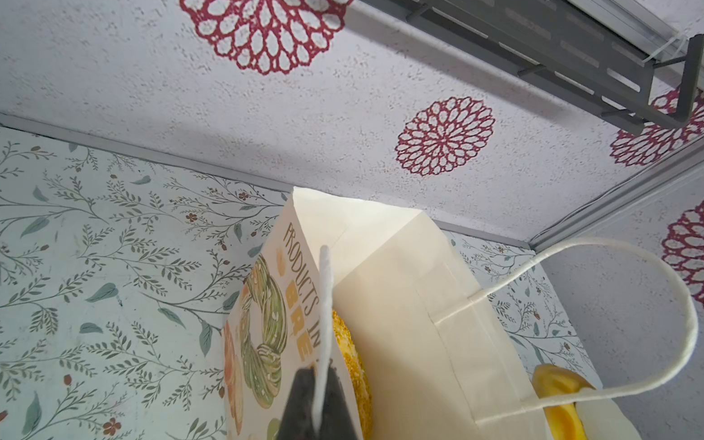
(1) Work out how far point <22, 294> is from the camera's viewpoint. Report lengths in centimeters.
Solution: about 29.1 centimeters
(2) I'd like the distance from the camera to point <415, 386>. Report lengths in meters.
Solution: about 0.268 meters
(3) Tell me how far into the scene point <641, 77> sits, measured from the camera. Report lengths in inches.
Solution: about 17.9 inches
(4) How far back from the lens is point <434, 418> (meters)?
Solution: about 0.250 meters
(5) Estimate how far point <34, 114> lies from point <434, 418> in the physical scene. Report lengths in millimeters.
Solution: about 638 millimeters
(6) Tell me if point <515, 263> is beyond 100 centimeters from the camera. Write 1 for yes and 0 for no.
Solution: 0
